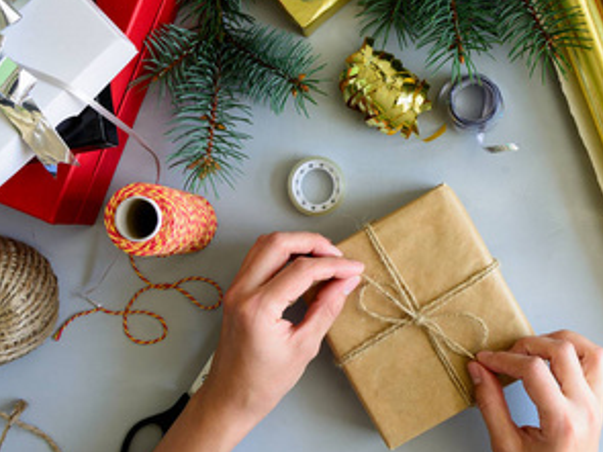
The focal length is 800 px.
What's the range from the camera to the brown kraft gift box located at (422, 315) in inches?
I'd estimate 23.6 in.
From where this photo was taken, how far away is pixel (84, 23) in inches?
21.1 in from the camera.
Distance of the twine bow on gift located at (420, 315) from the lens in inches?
The camera is 23.6 in from the twine bow on gift located at (420, 315).
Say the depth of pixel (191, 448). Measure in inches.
It's roughly 22.9 in from the lens.
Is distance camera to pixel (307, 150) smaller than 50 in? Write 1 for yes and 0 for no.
1
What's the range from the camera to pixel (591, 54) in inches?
Depth: 23.8 in.
